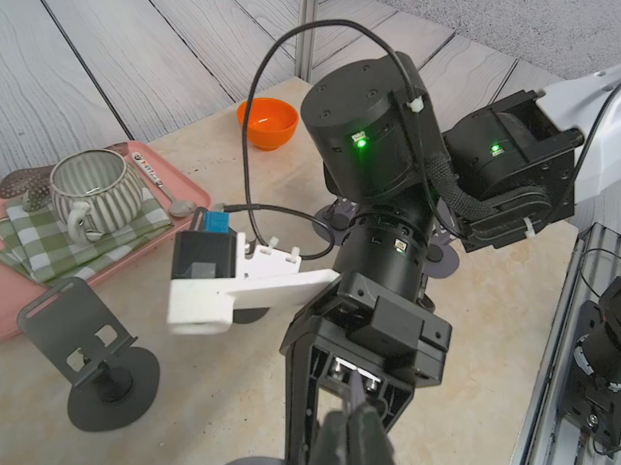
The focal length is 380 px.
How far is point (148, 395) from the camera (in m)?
0.395
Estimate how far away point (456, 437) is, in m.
0.424
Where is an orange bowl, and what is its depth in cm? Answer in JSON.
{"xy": [275, 117], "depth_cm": 72.8}
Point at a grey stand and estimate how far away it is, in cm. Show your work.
Pixel: (63, 321)
Endpoints: (56, 284), (131, 422)
Span in the image = √((131 − 56)² + (422 − 284)²) = 157 px
Actual span ≈ 14.8 cm
Depth = focal length × actual span / span in the image = 380 × 14.8 / 157 = 35.8 cm
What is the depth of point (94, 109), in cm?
59.9
